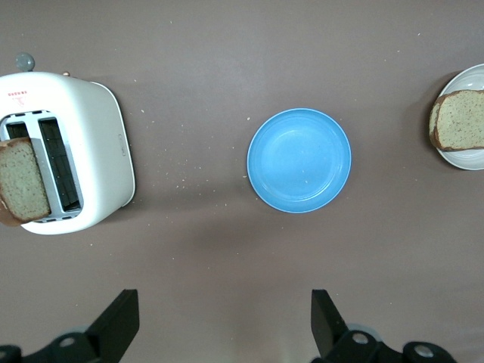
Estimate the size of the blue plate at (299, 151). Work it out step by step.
Real size ~ 19.8 cm
Edge pixels: (299, 109), (299, 212)
Size in pixels = 212 - 109 = 103 px
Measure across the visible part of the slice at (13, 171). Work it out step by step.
Real size ~ 10.1 cm
Edge pixels: (6, 141), (26, 222)
Size in pixels = sqrt((26 - 6)**2 + (222 - 141)**2) = 83 px
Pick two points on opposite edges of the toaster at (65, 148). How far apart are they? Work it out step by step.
Real size ~ 21.3 cm
Edge pixels: (48, 72), (84, 227)
Size in pixels = sqrt((84 - 48)**2 + (227 - 72)**2) = 159 px
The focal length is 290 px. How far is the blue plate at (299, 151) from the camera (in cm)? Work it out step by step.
Depth = focal length * real size / size in pixels = 290 * 19.8 / 103 = 55.7 cm
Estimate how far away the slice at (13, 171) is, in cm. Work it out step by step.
Depth = focal length * real size / size in pixels = 290 * 10.1 / 83 = 35.3 cm
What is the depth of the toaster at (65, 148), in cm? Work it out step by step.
Depth = focal length * real size / size in pixels = 290 * 21.3 / 159 = 38.8 cm
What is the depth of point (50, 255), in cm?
58.9
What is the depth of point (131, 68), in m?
0.526
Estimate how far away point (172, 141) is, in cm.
55.5
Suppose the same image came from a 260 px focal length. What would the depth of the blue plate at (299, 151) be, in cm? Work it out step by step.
Depth = focal length * real size / size in pixels = 260 * 19.8 / 103 = 50.0 cm
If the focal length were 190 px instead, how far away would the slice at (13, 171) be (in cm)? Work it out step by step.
Depth = focal length * real size / size in pixels = 190 * 10.1 / 83 = 23.1 cm
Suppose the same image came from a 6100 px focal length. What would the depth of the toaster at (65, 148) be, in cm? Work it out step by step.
Depth = focal length * real size / size in pixels = 6100 * 21.3 / 159 = 817.2 cm
